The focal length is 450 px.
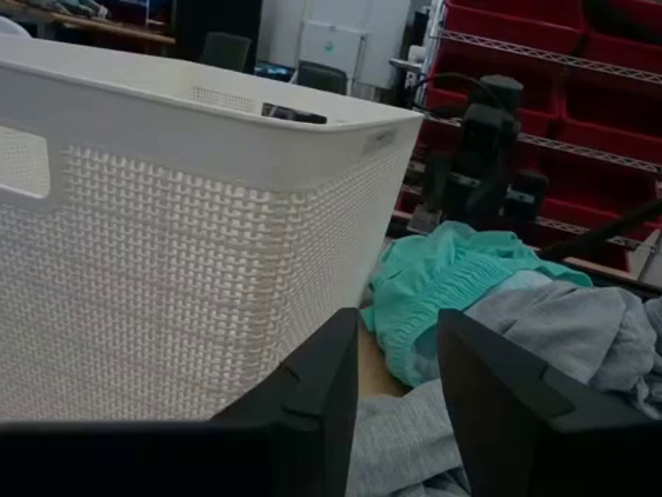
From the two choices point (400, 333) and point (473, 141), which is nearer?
point (400, 333)

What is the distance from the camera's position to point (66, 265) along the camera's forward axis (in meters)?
0.198

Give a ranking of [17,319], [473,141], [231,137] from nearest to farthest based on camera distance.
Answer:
[231,137] → [17,319] → [473,141]

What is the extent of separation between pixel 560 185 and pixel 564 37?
0.522 meters

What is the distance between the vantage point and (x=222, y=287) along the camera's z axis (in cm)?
17.9

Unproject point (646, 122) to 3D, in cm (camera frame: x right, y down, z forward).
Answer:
(116.9, -46.9, 157.1)

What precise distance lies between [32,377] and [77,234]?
95 mm

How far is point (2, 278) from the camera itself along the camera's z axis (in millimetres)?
213

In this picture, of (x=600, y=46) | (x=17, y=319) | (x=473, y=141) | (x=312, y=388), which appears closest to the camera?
(x=312, y=388)

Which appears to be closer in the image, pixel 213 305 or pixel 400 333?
pixel 213 305

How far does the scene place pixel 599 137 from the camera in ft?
4.953

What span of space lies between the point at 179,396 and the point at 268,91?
1.281ft

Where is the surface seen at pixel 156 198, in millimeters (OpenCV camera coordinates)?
(-65, -19, 172)

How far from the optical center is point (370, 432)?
253 mm

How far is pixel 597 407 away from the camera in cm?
5.8

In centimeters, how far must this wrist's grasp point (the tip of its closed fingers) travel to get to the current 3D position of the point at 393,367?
28.8

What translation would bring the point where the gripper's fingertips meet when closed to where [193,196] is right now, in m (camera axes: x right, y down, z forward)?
(-0.067, -0.039, 0.059)

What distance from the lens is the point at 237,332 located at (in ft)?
0.611

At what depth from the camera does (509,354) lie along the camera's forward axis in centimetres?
7.7

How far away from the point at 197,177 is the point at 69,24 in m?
4.240

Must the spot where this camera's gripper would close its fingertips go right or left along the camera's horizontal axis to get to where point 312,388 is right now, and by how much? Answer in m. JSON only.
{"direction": "left", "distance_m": 0.020}

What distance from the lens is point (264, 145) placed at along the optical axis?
0.154 metres

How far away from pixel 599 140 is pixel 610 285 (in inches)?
41.86

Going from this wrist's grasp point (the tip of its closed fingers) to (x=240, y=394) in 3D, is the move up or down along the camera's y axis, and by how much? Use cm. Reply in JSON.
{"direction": "down", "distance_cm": 4.5}

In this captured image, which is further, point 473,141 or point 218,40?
point 218,40

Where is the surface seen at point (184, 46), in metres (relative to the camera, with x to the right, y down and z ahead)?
(-1.240, -1.715, 3.876)

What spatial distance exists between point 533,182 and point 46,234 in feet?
1.615
